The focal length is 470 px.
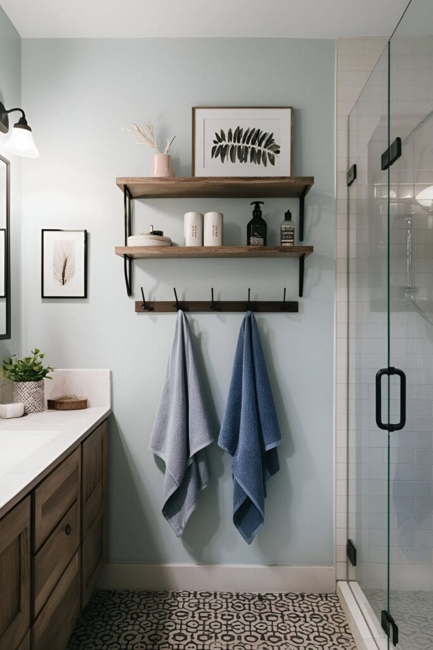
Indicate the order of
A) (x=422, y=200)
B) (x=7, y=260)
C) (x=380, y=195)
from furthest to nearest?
(x=7, y=260) → (x=380, y=195) → (x=422, y=200)

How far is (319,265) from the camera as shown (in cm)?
217

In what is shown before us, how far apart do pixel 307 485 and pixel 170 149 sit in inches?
65.6

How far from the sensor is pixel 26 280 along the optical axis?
2.18m

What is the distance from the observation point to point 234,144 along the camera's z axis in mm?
2127

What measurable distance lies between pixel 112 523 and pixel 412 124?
2.01 m

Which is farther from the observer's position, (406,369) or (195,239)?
(195,239)

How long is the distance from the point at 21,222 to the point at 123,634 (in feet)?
5.90

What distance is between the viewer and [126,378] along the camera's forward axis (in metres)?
2.19

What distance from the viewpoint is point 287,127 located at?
2125 millimetres

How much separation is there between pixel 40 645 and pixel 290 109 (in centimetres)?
219

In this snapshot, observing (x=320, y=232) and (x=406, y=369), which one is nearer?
(x=406, y=369)

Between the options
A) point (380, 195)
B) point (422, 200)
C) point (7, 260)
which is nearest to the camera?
point (422, 200)

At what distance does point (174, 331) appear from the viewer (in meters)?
2.17

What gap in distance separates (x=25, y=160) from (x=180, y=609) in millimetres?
2104

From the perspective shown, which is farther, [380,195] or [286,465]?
[286,465]

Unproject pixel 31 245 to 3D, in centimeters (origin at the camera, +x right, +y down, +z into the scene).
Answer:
(-85, -37, 217)

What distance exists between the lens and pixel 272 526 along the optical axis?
2.17m

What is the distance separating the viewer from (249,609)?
6.70 ft

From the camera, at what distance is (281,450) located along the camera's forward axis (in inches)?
85.8

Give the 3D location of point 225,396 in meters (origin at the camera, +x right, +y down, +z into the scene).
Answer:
(0.04, 0.33, 2.18)

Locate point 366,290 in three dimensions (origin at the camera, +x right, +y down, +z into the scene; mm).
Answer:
(605, -140, 1906)

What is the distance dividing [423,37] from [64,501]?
5.68 feet
